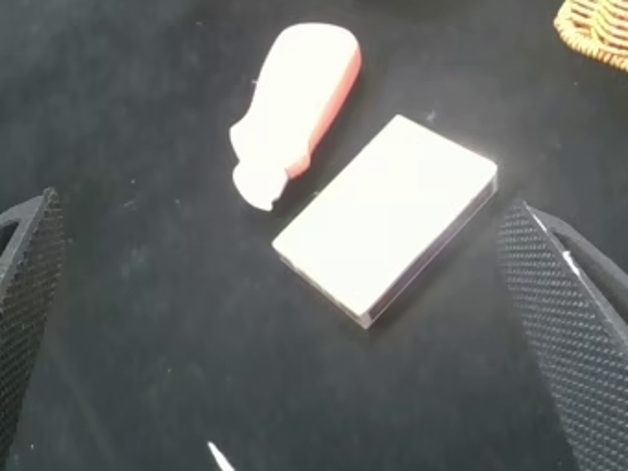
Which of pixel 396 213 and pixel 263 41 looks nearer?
pixel 396 213

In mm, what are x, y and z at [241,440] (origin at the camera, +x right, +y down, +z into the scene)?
(-34, 95, 275)

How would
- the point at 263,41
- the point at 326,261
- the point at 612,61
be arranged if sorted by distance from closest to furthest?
the point at 326,261 → the point at 612,61 → the point at 263,41

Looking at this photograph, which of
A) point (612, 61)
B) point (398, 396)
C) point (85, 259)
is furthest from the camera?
point (85, 259)

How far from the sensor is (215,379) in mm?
293

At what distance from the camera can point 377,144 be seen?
0.315 meters

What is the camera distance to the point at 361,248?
0.947ft

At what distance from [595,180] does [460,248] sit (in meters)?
0.067

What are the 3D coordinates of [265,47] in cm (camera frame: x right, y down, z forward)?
(-3.3, -12.5, 40.0)

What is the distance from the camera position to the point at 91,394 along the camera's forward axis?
30.8 centimetres

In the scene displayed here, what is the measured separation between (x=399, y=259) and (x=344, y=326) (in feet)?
0.135

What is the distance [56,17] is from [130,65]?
119mm

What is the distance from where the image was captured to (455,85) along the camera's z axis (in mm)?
341

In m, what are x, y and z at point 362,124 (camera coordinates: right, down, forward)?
(0.026, -0.062, 0.345)

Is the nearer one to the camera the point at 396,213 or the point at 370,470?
the point at 370,470

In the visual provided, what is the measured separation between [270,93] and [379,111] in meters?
0.062

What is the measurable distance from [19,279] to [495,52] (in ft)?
1.012

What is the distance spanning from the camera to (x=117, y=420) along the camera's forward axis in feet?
0.973

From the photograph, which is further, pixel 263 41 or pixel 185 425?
pixel 263 41

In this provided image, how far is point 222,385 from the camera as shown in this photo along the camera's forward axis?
11.46 inches

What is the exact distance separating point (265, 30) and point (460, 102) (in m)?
0.149

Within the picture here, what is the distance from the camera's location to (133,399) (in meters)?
0.299

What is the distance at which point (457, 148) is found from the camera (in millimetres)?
301
